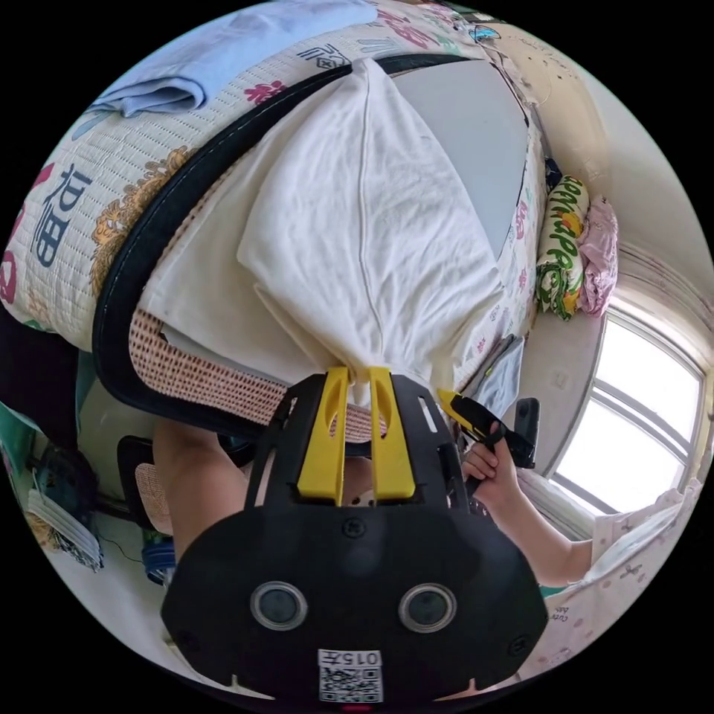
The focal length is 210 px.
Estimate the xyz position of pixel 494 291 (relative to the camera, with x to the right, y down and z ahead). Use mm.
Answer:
(349, -192, 475)

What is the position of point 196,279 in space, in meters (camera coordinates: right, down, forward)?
(-0.149, -0.076, 0.144)

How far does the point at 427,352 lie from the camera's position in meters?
0.38

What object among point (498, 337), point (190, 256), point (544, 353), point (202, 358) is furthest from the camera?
point (544, 353)

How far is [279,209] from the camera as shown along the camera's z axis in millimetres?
147

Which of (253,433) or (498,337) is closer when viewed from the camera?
(253,433)

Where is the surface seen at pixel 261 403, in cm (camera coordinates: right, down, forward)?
(-13.2, 5.1, 25.3)

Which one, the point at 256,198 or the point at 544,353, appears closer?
the point at 256,198

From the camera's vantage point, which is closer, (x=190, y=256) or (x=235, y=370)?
(x=190, y=256)

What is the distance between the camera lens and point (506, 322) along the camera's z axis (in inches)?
32.28

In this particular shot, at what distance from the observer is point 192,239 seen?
0.13 metres

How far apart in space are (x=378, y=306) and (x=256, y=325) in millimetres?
152

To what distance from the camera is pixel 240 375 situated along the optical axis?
21.3 centimetres

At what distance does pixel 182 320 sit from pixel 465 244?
1.473 feet

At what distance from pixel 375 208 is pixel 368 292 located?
0.11 metres

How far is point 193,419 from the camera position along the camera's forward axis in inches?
8.37

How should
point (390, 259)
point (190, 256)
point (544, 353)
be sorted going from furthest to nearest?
point (544, 353), point (390, 259), point (190, 256)

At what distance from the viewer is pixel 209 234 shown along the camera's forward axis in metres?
0.13

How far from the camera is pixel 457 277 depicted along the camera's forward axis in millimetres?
348

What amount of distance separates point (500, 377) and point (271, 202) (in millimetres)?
902

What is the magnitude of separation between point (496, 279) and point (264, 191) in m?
0.55

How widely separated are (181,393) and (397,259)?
0.32 metres

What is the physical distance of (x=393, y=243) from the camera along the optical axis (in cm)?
24.6
